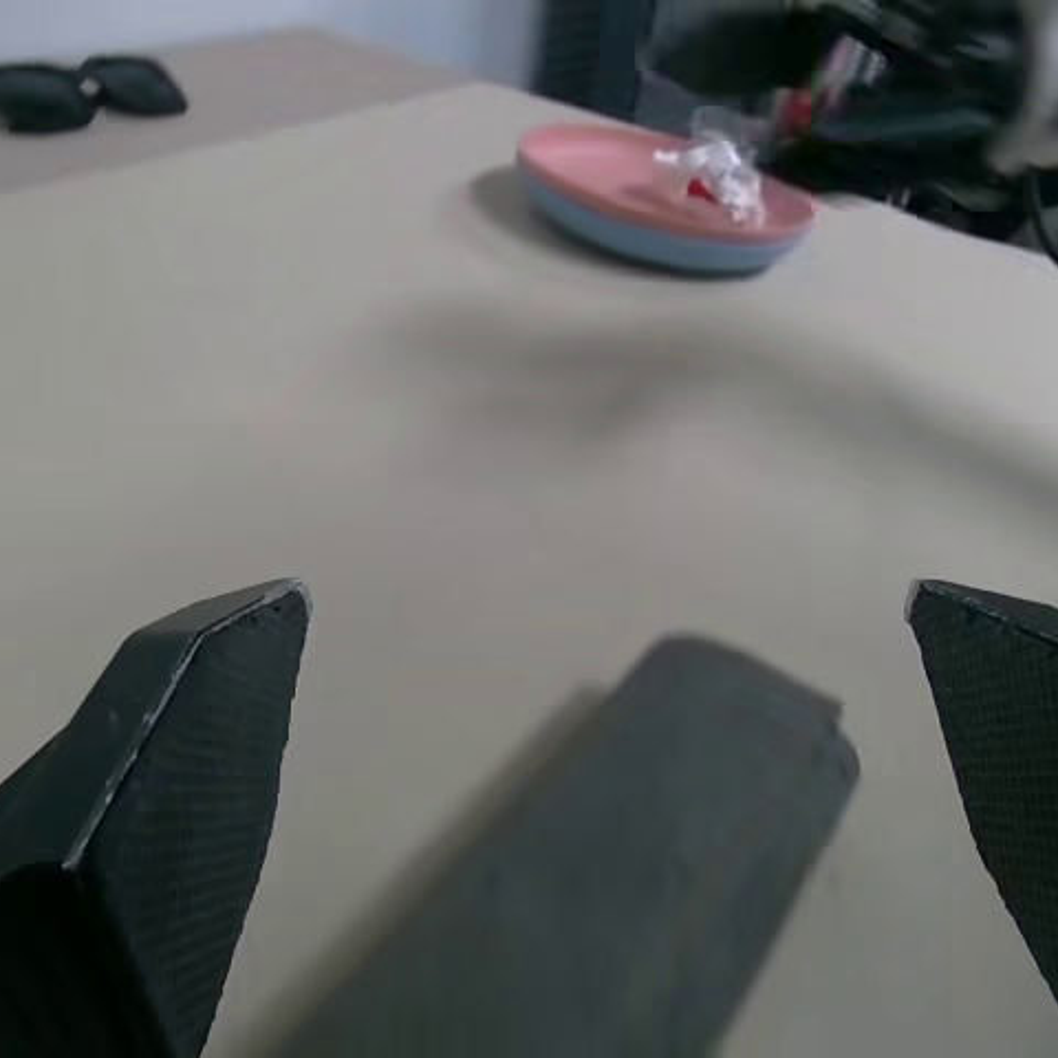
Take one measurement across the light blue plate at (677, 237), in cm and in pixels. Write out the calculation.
Actual size ≈ 14.2 cm
Edge pixels: (533, 204), (776, 261)
Size in pixels = √((776 − 533)² + (261 − 204)²) = 250 px
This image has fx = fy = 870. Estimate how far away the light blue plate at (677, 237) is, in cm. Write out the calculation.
Depth = focal length × actual size ÷ size in pixels = 870 × 14.2 ÷ 250 = 49.4 cm
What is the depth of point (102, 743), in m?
0.064
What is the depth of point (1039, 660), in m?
0.078
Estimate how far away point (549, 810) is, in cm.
21.0
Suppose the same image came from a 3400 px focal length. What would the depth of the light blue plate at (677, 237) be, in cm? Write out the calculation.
Depth = focal length × actual size ÷ size in pixels = 3400 × 14.2 ÷ 250 = 193.1 cm
